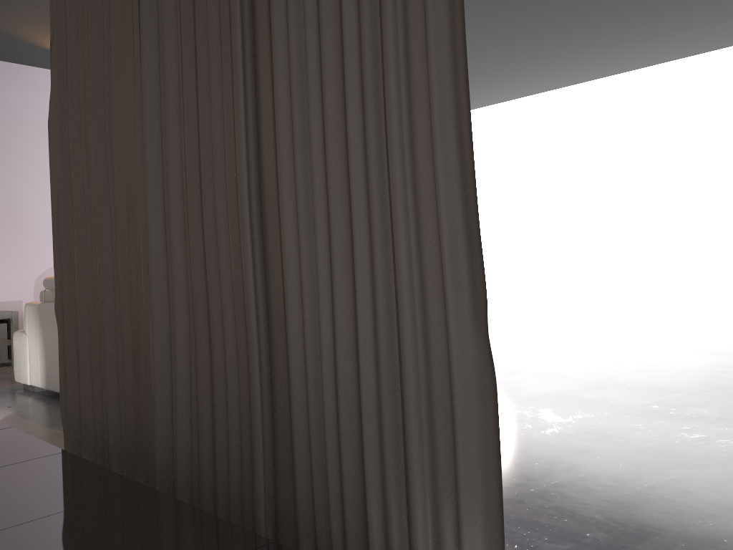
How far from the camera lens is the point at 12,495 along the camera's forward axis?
157 centimetres

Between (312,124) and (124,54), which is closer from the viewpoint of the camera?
(312,124)

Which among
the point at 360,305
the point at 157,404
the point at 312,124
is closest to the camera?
the point at 360,305

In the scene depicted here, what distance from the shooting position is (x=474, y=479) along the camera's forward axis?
3.57ft

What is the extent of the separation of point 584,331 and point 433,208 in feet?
20.0

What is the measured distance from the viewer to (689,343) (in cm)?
557

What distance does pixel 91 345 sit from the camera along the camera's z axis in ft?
7.18

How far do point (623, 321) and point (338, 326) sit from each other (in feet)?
23.3

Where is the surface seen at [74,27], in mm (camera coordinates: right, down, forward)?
(-1046, -773, 2269)

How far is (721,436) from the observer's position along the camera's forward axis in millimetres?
2783

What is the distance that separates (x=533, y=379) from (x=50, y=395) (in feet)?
11.2

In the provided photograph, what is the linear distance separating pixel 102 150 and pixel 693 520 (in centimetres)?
221

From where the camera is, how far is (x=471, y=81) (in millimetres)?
7742

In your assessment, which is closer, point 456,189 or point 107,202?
point 456,189

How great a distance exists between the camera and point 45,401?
434 centimetres

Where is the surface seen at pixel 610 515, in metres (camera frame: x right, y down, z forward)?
(0.77, 0.86, 2.00)

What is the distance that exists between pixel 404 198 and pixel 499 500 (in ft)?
1.80

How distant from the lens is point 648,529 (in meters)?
1.89

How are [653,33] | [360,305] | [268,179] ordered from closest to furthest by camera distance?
1. [360,305]
2. [268,179]
3. [653,33]

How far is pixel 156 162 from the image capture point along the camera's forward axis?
1876 millimetres

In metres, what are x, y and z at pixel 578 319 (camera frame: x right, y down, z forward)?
(2.68, 0.96, 8.04)

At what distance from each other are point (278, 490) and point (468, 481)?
0.58 m

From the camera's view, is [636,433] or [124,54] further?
[636,433]
